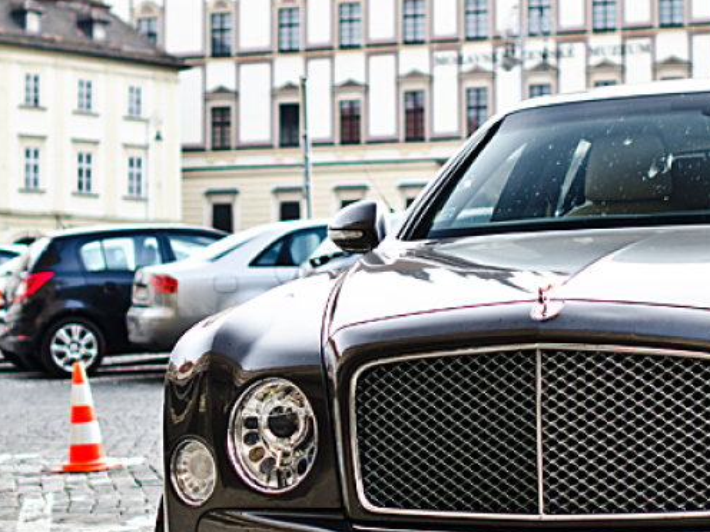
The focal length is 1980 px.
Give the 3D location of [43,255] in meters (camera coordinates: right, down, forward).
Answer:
(-3.48, -0.12, 22.23)

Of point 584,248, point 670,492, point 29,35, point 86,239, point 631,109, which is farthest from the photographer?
point 29,35

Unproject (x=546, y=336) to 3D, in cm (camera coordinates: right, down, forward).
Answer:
(41, 15, 426)

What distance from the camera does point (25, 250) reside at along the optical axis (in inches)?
952

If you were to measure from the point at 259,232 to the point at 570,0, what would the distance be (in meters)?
59.4

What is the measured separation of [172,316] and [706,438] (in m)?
15.3

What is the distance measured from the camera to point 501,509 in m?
4.30

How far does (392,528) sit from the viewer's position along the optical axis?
440cm

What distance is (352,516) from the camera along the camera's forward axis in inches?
175

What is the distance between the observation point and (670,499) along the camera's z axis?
418cm

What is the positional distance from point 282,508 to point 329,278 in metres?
0.88

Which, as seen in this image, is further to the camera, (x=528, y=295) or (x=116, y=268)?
(x=116, y=268)

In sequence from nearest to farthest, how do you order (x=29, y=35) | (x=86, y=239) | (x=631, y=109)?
(x=631, y=109), (x=86, y=239), (x=29, y=35)

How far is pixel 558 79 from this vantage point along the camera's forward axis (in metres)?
78.9

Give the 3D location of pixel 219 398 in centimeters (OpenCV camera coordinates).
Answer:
(-32, 31, 469)

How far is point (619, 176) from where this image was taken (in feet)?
19.3

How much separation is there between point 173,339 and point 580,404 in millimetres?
14889

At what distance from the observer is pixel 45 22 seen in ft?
246

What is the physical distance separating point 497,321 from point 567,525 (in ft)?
1.54

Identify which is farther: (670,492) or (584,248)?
(584,248)

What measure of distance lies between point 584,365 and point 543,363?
89 mm

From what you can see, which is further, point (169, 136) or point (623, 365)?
point (169, 136)

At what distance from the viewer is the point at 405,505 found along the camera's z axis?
4404 mm
